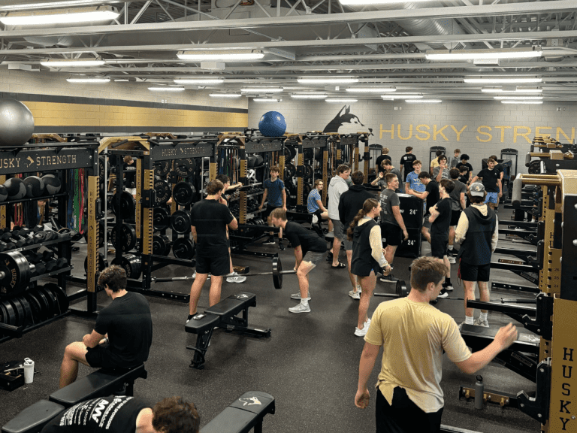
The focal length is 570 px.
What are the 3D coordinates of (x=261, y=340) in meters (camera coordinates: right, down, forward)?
(-0.27, 1.23, 5.68)

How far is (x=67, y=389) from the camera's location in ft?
11.7

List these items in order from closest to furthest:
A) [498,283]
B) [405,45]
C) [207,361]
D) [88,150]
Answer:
[207,361] → [88,150] → [498,283] → [405,45]

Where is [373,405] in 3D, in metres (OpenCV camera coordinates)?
(0.64, 1.43, 4.38)

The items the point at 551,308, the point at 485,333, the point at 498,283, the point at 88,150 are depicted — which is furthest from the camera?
the point at 498,283

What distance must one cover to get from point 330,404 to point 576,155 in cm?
495

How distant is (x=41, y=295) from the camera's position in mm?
5779

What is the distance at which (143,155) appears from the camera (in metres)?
6.94

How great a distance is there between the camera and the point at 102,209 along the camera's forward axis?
29.2 feet

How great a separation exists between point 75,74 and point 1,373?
10446 millimetres

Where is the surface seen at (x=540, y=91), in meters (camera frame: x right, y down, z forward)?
(5.80, -2.88, 13.51)

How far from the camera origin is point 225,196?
29.1 ft

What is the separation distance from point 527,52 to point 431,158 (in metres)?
13.1

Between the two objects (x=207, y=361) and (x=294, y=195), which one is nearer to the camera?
(x=207, y=361)

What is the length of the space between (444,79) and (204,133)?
1083cm

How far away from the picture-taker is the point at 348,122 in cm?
2092

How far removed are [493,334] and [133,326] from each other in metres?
2.50

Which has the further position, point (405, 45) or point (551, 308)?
point (405, 45)

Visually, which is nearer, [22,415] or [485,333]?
[22,415]

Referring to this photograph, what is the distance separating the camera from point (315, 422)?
4.08m

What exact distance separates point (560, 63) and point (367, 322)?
5177mm

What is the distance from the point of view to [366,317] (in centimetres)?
583

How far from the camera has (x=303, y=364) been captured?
5.14 meters
